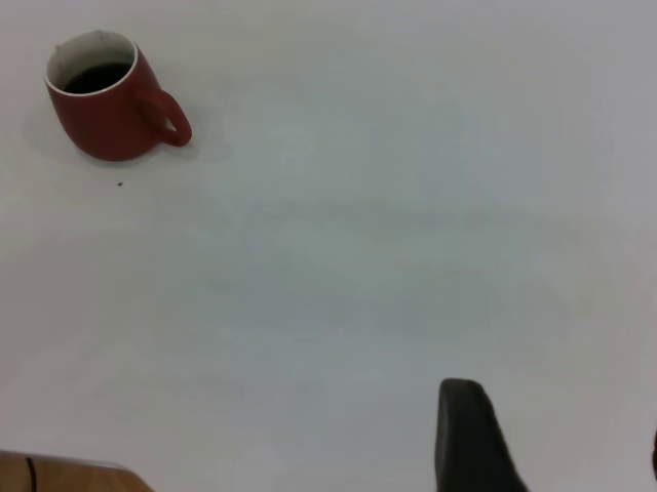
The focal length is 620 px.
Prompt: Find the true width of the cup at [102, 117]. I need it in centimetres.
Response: 8.2

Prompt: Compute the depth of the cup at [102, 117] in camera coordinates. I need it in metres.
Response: 0.472

